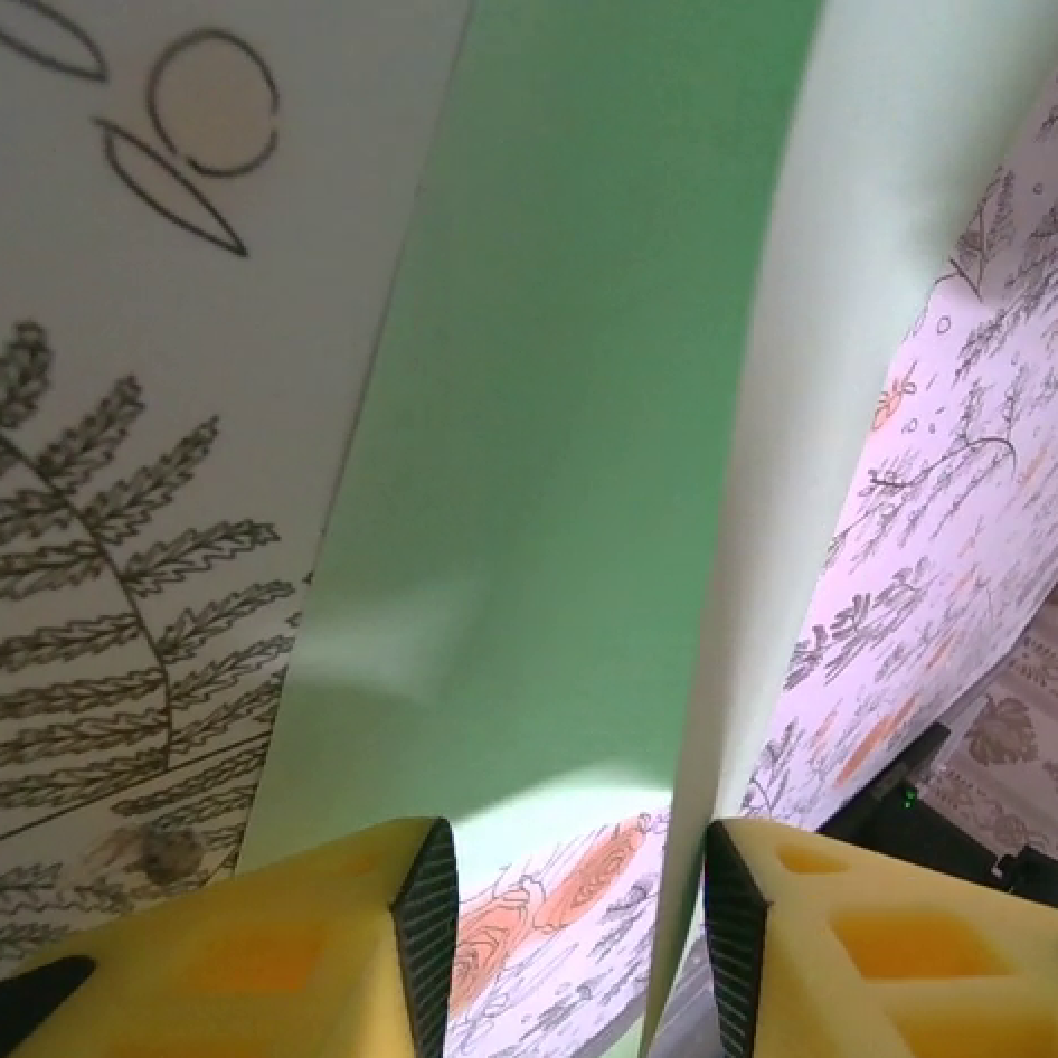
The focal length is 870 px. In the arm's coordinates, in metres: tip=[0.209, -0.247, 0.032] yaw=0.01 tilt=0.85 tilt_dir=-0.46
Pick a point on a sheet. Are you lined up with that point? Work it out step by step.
Sheet: at (558, 448)
Going straight down, the gripper lands at: (456, 742)
Gap right in the picture ≈ 0.017 m
Gap up in the picture ≈ 0.036 m
Picture right, in the arm's axes = (cos(yaw), sin(yaw)) = (cos(0.01), sin(0.01)) = (1.000, 0.010)
Picture up, in the arm's axes = (-sin(yaw), cos(yaw)) = (-0.010, 1.000)
Move = gap right · picture right + gap up · picture up = 0.017 · (1.000, 0.010) + 0.036 · (-0.010, 1.000) = (0.017, 0.036) m
Goal = tip + move = (0.209, -0.247) + (0.017, 0.036) = (0.226, -0.211) m
Length of the move = √(0.017² + 0.036²) = 0.040 m
Lined up (within 0.02 m)? 0.040 ≥ 0.02, so no
